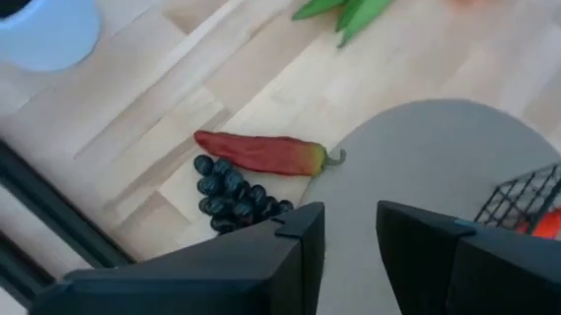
How long is the red pepper @ (x=283, y=156) from one end to the other? Reply in plain English. -> The span of the red pepper @ (x=283, y=156) along its longest direction is 5.6 inches.
Check whether the width of the red pepper @ (x=283, y=156) is under 0.59 inches. -> No
How far does the camera sit from the red pepper @ (x=283, y=156)? Reply in plain English. -> The distance between the camera and the red pepper @ (x=283, y=156) comes out to 11.9 inches.
